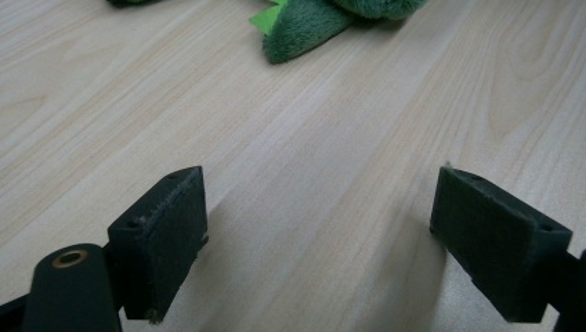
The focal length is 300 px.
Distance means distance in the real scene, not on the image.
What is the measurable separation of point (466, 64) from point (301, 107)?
0.083 metres

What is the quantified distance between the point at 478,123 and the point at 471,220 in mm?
69

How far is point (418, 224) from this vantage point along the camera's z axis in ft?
0.345

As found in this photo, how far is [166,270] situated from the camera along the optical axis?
6.6 centimetres

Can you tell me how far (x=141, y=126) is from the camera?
0.124m

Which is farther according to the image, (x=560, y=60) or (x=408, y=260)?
(x=560, y=60)

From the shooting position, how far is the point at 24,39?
14.9cm

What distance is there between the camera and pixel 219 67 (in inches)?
5.52

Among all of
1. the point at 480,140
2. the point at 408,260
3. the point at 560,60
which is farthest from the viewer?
the point at 560,60

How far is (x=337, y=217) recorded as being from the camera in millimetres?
106

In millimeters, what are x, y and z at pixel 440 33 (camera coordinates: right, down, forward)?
(75, -67, 151)

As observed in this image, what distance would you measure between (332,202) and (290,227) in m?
0.018

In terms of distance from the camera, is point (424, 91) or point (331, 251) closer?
point (331, 251)

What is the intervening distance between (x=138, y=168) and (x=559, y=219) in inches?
6.13

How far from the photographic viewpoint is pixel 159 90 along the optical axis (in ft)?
0.438

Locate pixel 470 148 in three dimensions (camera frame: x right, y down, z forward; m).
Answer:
(0.071, -0.007, 0.119)

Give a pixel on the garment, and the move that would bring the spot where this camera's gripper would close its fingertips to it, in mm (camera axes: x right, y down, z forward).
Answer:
(304, 24), offset (-4, -71, 20)

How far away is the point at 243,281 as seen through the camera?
0.096 metres
